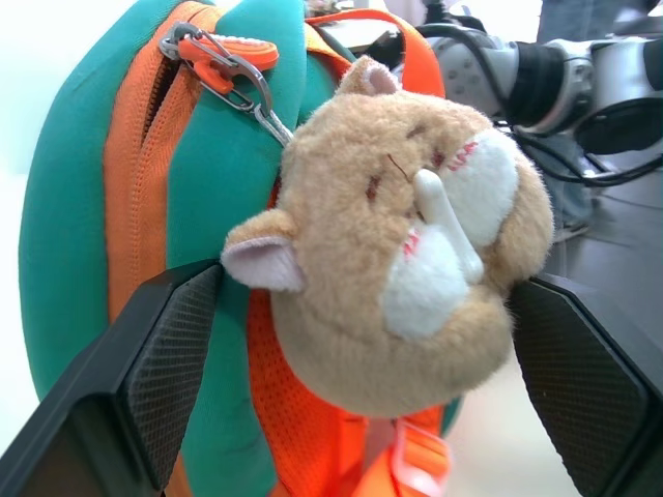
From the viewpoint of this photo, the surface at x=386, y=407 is 0.087 metres away.
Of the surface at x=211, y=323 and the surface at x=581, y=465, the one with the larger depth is the surface at x=211, y=323.
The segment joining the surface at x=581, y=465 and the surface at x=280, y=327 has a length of 0.063 metres.
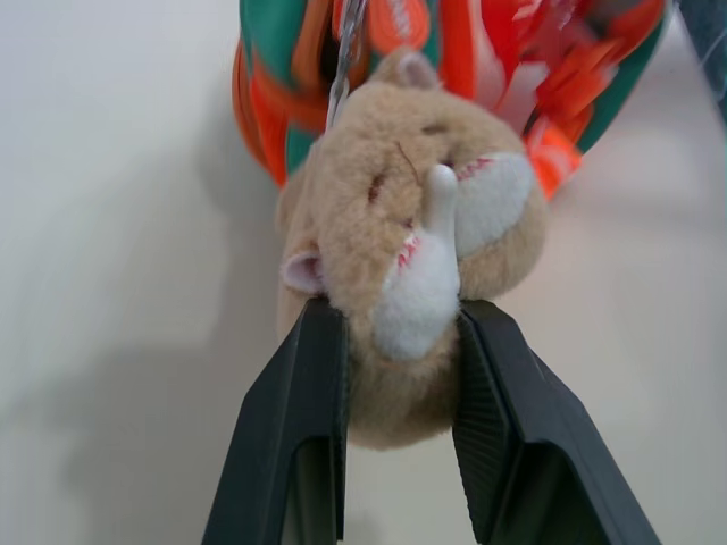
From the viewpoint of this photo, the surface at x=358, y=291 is 0.077 metres away.
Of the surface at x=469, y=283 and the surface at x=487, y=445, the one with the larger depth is the surface at x=469, y=283.
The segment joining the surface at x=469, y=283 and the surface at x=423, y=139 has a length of 0.030 metres.
